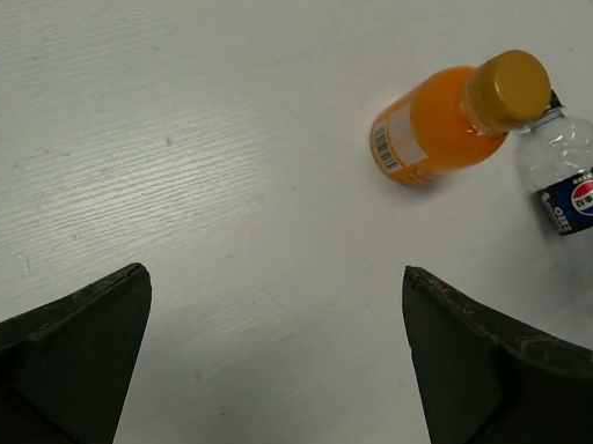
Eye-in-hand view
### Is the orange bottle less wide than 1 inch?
No

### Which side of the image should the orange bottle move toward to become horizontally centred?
Left

